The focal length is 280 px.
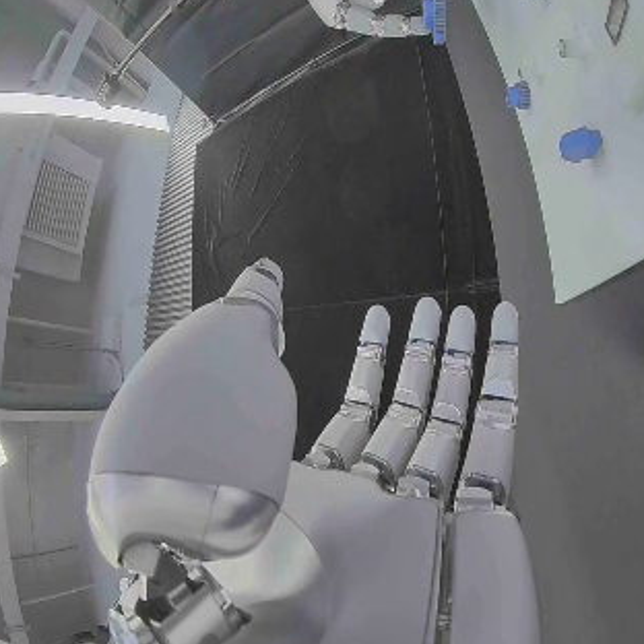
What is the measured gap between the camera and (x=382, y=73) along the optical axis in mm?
832

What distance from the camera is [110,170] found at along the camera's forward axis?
176.5 cm

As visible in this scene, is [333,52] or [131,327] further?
[131,327]

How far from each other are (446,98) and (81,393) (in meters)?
2.79

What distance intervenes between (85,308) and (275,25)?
2.17m

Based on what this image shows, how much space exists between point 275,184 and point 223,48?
0.61 metres

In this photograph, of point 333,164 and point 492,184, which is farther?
point 333,164

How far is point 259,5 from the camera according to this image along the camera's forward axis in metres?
0.85

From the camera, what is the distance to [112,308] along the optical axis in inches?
72.52

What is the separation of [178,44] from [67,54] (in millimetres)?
1856

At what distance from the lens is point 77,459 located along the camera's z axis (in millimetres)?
1842

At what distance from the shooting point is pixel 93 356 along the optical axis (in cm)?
186.1

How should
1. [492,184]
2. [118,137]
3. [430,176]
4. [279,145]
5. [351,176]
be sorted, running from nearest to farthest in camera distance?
[492,184]
[430,176]
[351,176]
[279,145]
[118,137]

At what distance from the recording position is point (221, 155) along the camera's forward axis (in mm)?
1339

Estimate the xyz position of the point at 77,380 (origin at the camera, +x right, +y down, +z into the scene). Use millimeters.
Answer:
(-2079, 435, 1820)

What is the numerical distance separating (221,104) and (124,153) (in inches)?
46.70

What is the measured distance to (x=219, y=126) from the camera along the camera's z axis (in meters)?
1.37

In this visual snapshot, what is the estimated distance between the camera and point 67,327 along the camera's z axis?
1.74 metres

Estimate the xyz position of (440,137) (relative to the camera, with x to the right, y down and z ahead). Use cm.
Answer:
(35.7, -42.6, 72.2)

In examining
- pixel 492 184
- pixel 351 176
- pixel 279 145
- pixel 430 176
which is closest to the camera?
pixel 492 184

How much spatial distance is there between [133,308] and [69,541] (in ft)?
7.08

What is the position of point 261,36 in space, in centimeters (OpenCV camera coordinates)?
(-24.4, -101.5, 97.6)

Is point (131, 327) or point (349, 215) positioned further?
point (131, 327)
